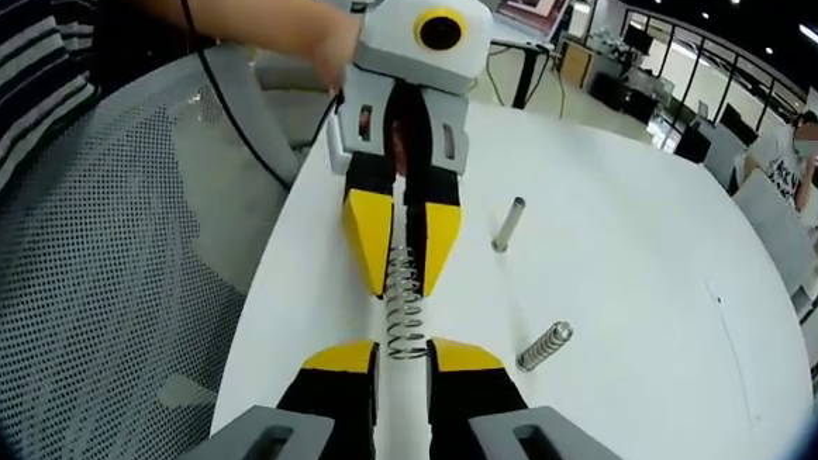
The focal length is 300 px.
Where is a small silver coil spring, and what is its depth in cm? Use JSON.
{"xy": [406, 343], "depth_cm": 12.2}
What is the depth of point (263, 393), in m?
0.157
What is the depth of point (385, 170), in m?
0.146
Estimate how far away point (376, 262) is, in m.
0.133
